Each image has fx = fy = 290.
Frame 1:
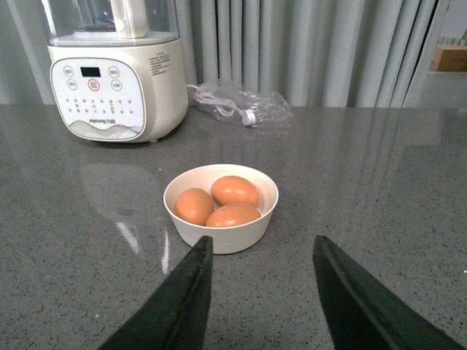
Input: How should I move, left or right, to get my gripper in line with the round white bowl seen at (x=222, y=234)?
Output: Hmm, left.
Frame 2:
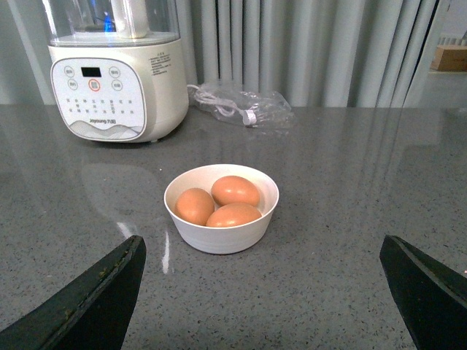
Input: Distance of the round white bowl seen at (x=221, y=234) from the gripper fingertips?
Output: 16.3 cm, roughly.
